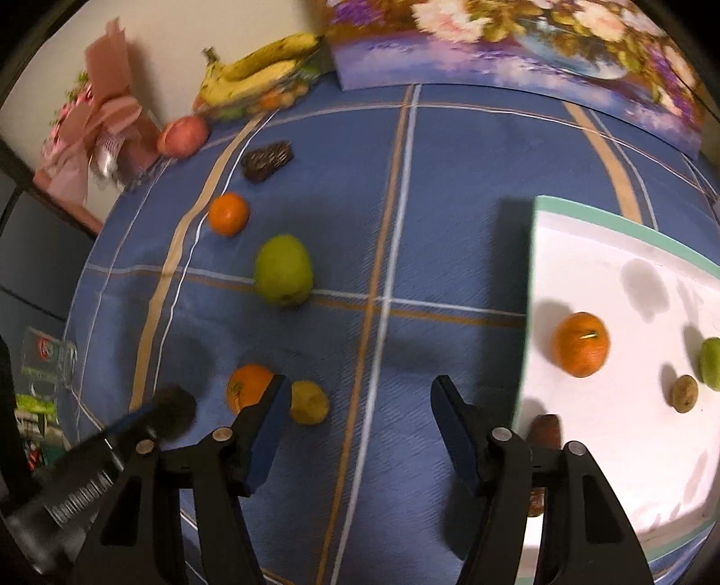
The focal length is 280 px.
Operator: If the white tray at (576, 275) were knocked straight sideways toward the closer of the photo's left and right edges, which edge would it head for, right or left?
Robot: right
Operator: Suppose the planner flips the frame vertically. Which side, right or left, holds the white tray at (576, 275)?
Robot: right
